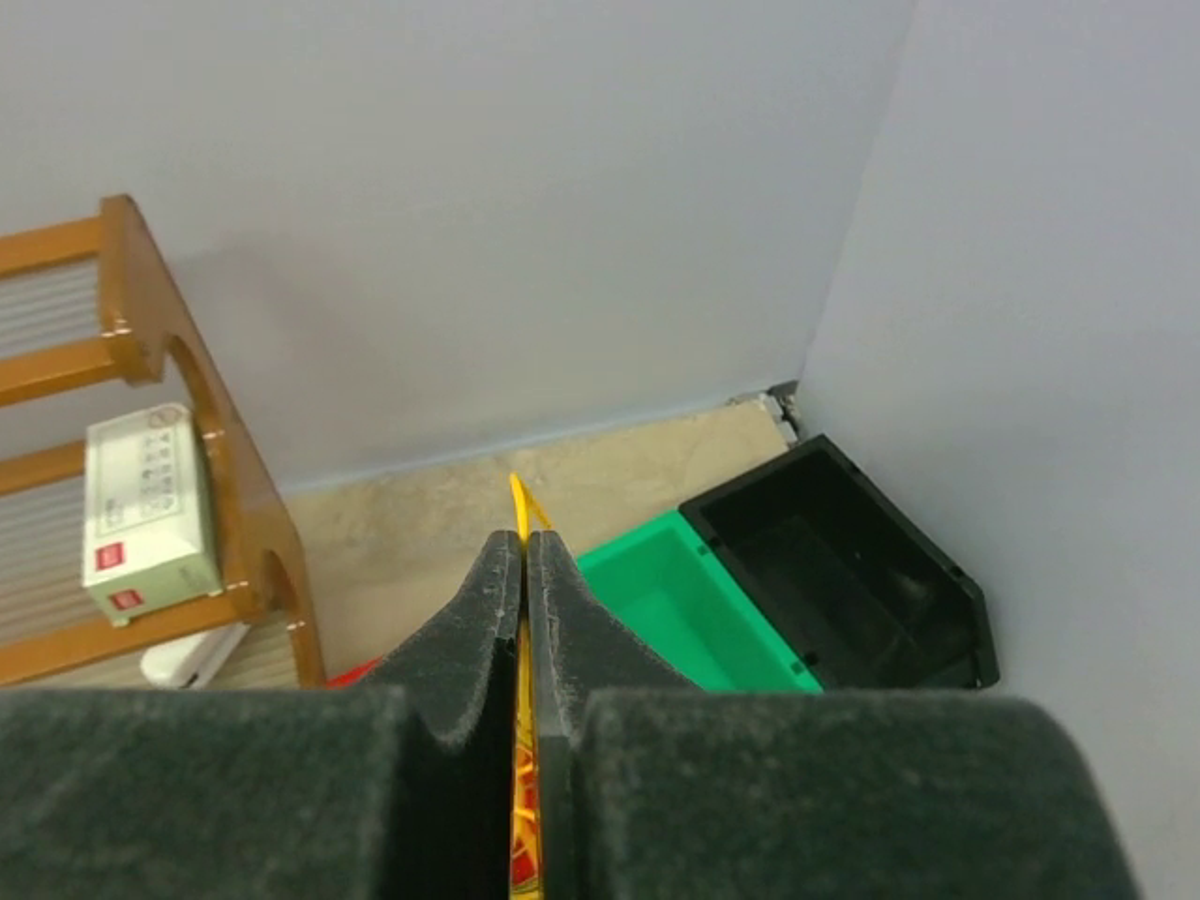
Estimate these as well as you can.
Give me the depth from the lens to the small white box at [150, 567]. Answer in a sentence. I'd say 0.376 m.
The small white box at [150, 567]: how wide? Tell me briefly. Somewhere near 0.060 m.
